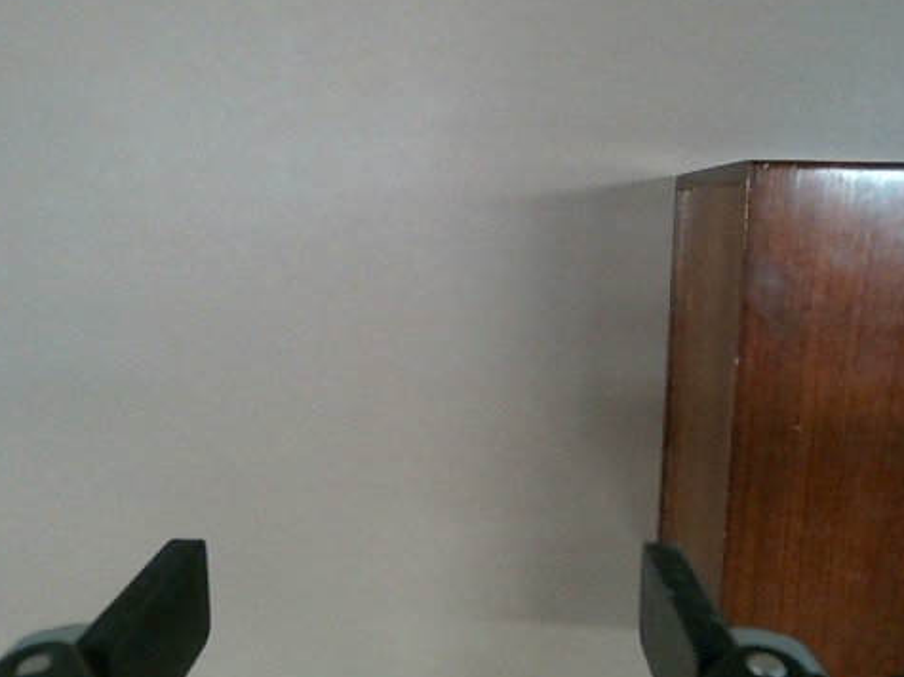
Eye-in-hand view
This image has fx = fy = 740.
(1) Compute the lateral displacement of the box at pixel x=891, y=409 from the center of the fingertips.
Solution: Right 25.0 centimetres
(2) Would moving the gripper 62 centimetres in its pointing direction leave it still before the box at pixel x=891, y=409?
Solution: No
